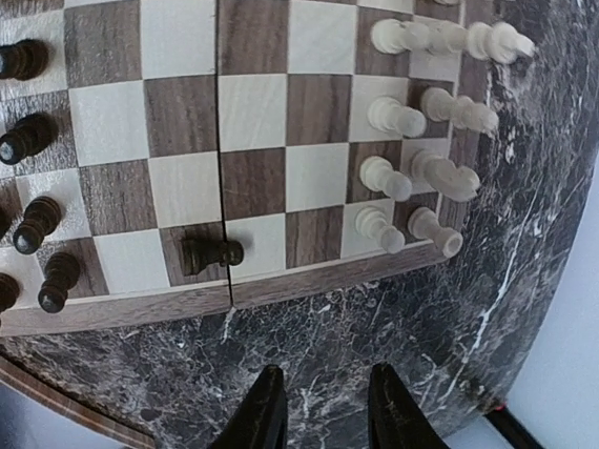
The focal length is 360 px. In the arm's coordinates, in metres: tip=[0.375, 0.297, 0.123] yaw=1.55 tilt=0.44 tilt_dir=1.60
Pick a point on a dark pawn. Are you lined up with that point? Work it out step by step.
Dark pawn: pixel (43, 217)
Where the gripper would land: (252, 245)
Error right in the picture ≈ -0.085 m
Error up in the picture ≈ 0.035 m
Picture right, in the arm's axes = (cos(yaw), sin(yaw)) = (cos(1.55), sin(1.55)) = (0.021, 1.000)
Picture up, in the arm's axes = (-sin(yaw), cos(yaw)) = (-1.000, 0.021)
Move = error right × picture right + error up × picture up = -0.085 × (0.021, 1.000) + 0.035 × (-1.000, 0.021) = (-0.037, -0.084) m
New position = tip + move = (0.375, 0.297) + (-0.037, -0.084) = (0.338, 0.213) m
Distance to move = √((-0.037)² + (-0.084)²) = 0.092 m
Lined up (within 0.02 m)? 0.092 ≥ 0.02, so no
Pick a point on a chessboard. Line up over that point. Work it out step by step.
Chessboard: pixel (211, 81)
Where the gripper would land: (252, 245)
Error right in the picture ≈ -0.011 m
Error up in the picture ≈ 0.074 m
Picture right, in the arm's axes = (cos(yaw), sin(yaw)) = (cos(1.55), sin(1.55)) = (0.021, 1.000)
Picture up, in the arm's axes = (-sin(yaw), cos(yaw)) = (-1.000, 0.021)
Move = error right × picture right + error up × picture up = -0.011 × (0.021, 1.000) + 0.074 × (-1.000, 0.021) = (-0.074, -0.009) m
New position = tip + move = (0.375, 0.297) + (-0.074, -0.009) = (0.301, 0.288) m
Distance to move = √((-0.074)² + (-0.009)²) = 0.075 m
Lined up to begin with (within 0.02 m)? 0.075 ≥ 0.02, so no
